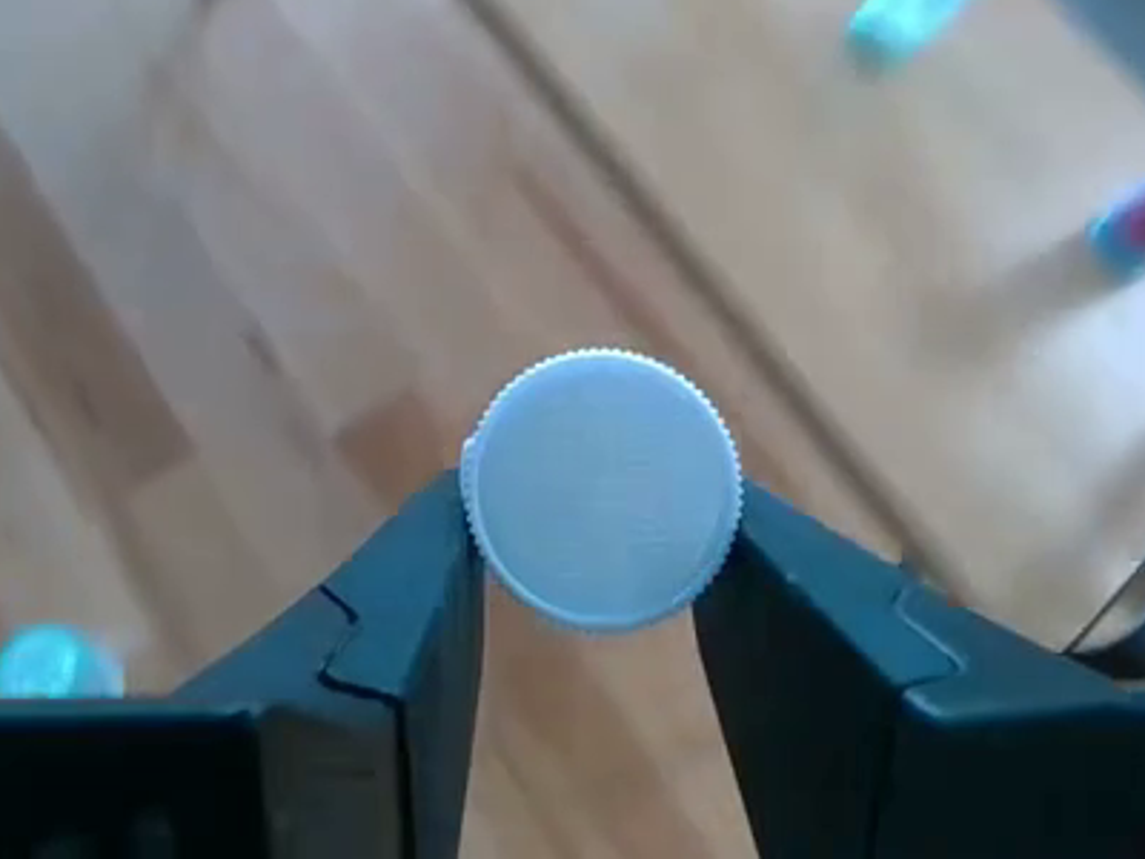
range to the white cap at (599,476): 8.7 centimetres
the white cap at (599,476) width, estimated: 2.6 centimetres
